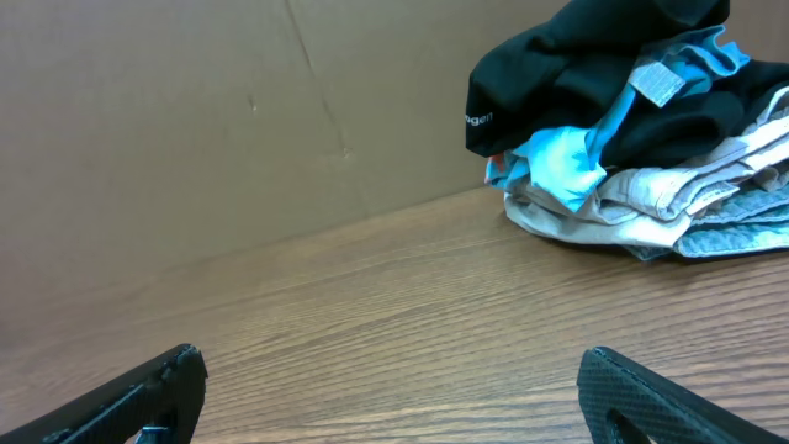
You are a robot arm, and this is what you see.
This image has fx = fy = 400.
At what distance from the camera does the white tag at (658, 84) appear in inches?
13.7 inches
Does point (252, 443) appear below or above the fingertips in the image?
below
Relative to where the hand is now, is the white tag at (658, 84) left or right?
right
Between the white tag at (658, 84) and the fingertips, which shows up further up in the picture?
the white tag at (658, 84)
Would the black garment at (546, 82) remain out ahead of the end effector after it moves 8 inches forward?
yes
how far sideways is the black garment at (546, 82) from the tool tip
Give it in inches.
right: 5.4 inches
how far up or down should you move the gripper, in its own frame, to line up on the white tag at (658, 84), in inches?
up: 1.4 inches
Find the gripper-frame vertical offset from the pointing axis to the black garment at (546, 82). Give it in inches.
up: 1.4 inches
